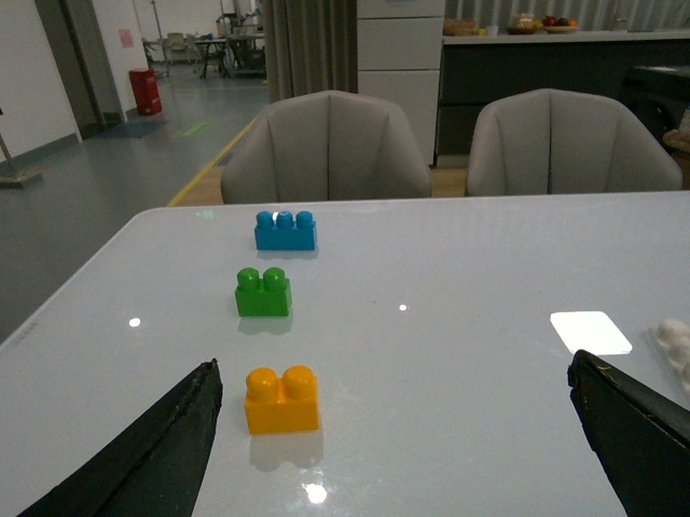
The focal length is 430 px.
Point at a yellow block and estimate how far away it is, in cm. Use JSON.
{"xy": [283, 397], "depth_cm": 37.5}
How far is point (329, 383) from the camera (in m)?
0.45
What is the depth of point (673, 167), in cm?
95.8
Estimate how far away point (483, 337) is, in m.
0.50
